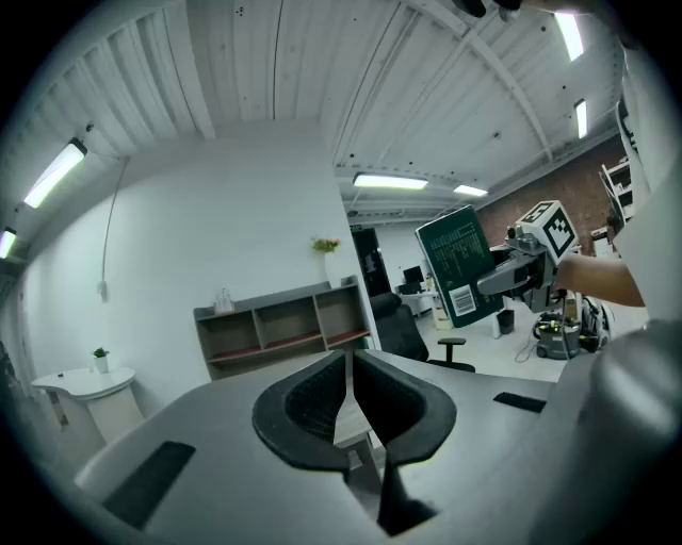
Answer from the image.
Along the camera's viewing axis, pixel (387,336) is 132.2 cm out.
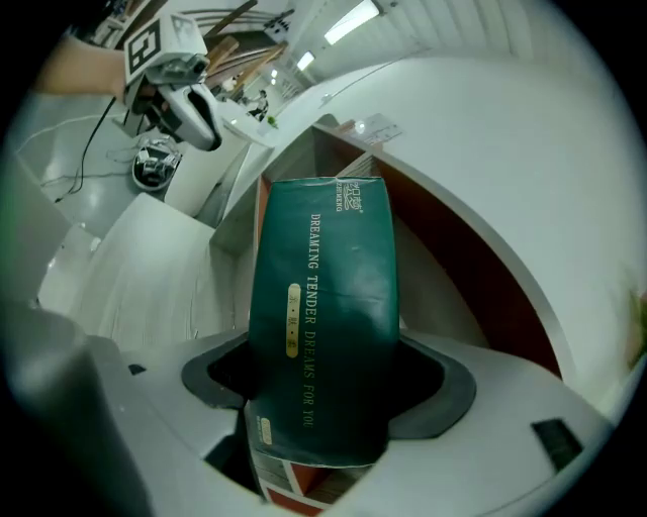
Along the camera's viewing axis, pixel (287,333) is 8.8 cm out.
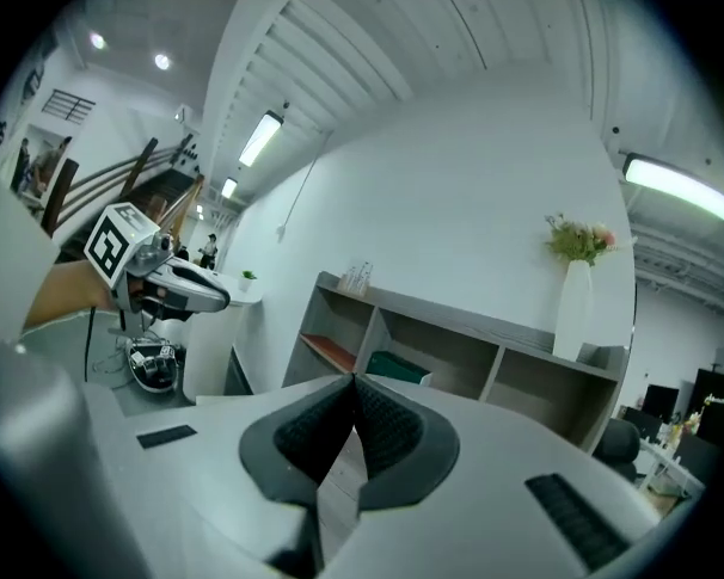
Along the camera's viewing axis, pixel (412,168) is 71.1 cm out.
